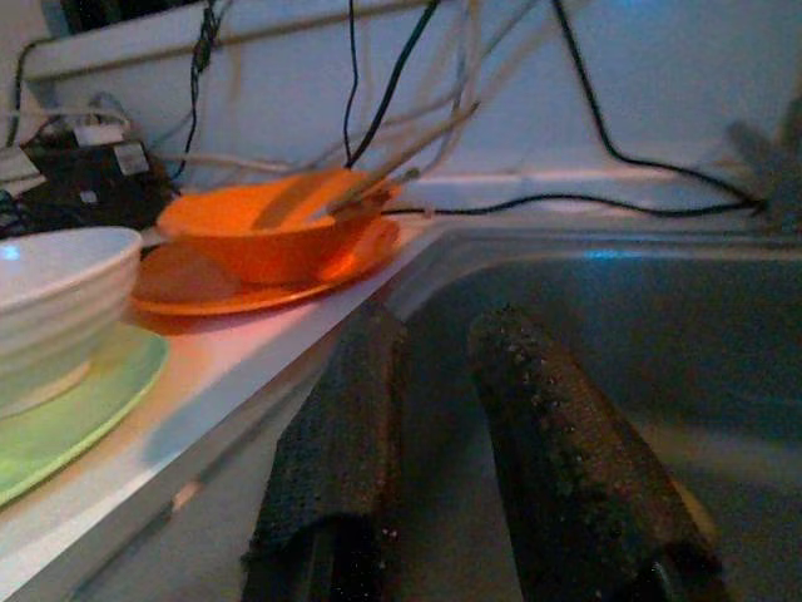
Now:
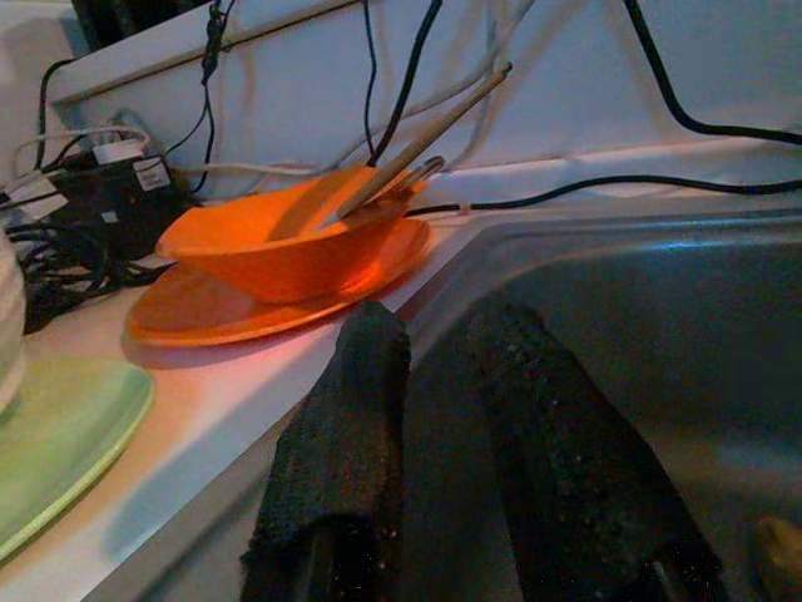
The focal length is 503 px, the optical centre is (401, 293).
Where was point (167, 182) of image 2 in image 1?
[146, 168]
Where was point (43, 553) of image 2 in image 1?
[84, 468]
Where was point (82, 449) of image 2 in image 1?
[103, 393]
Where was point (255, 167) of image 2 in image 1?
[234, 160]
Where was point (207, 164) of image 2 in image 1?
[186, 154]
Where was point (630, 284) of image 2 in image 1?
[566, 284]
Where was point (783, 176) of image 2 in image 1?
[690, 204]
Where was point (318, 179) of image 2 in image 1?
[299, 177]
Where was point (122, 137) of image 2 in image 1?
[100, 120]
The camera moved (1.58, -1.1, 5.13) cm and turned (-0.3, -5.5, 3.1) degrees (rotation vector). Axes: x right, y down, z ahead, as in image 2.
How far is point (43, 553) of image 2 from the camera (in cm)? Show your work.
Match in image 1: (84, 468)
Lens distortion: small
Without the rotation = (84, 468) rotated by (0.3, 5.5, -3.1) degrees = (157, 471)
Disparity in x = 157 - 43 = 114 px
Pixels from centre = 157 - 401 = -244 px
Depth = (focal length * move right - pixels from centre * move ahead) / disparity = (503 * 1.58 - (-244) * 5.13) / 114 = (794.74 - (-1251.72)) / 114 = 2046.46 / 114 = 18.0 cm
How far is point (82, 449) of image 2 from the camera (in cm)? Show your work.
Match in image 1: (103, 393)
Lens distortion: small
Without the rotation = (103, 393) rotated by (0.3, 5.5, -3.1) degrees = (171, 399)
Disparity in x = 171 - 82 = 89 px
Pixels from centre = 171 - 401 = -230 px
Depth = (focal length * move right - pixels from centre * move ahead) / disparity = (503 * 1.58 - (-230) * 5.13) / 89 = (794.74 - (-1179.9)) / 89 = 1974.64 / 89 = 22.2 cm
